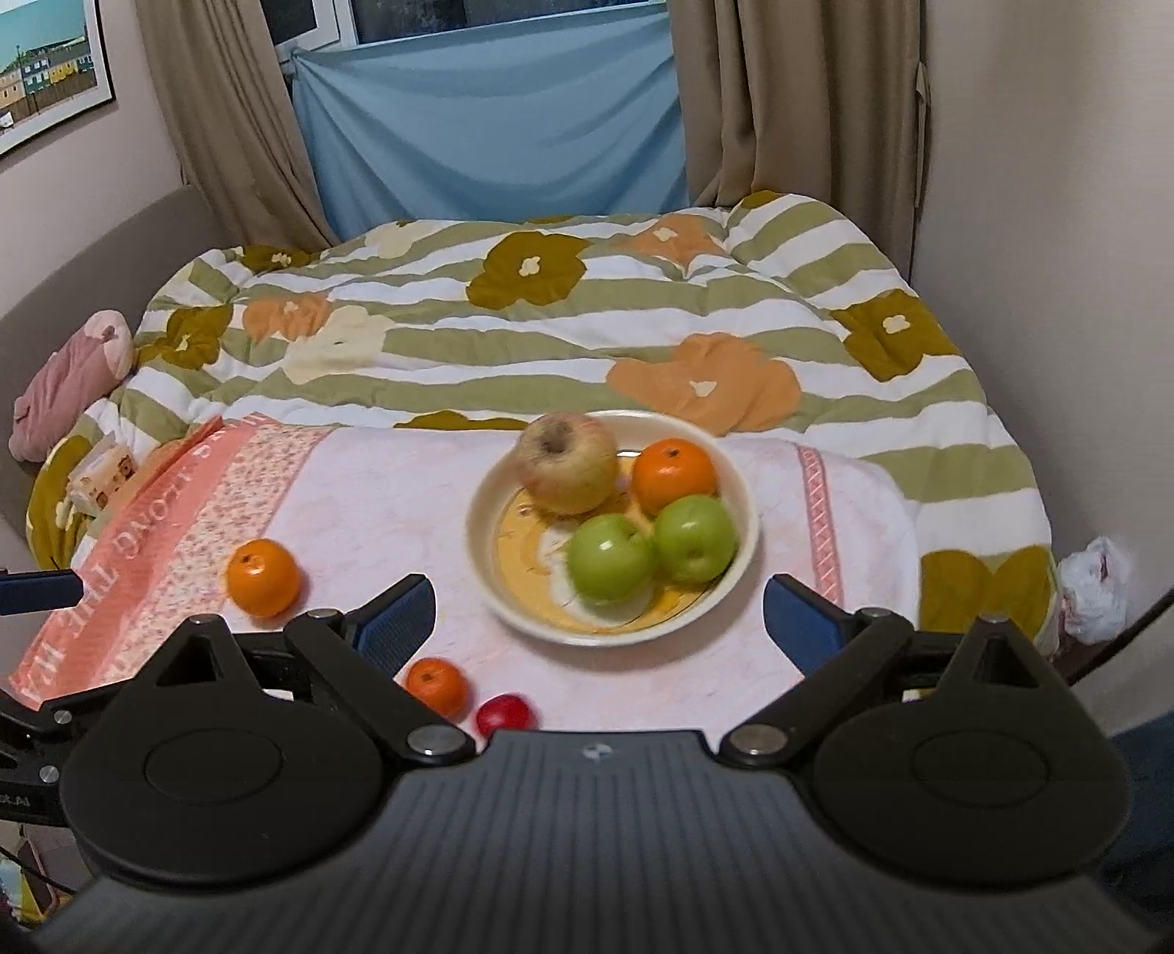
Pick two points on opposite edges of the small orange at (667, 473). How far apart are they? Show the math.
Real size ≈ 5.7 cm
Opposite edges: (631, 487), (709, 458)
Size in pixels = √((709 - 631)² + (487 - 458)²) = 83 px
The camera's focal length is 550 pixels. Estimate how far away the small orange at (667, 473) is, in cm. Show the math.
Depth = focal length · real size / size in pixels = 550 · 5.7 / 83 = 37.8 cm
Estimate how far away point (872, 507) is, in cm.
36.2
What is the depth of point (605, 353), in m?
0.87
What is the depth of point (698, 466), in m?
0.36
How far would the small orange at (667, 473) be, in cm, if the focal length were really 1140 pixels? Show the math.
Depth = focal length · real size / size in pixels = 1140 · 5.7 / 83 = 78.3 cm
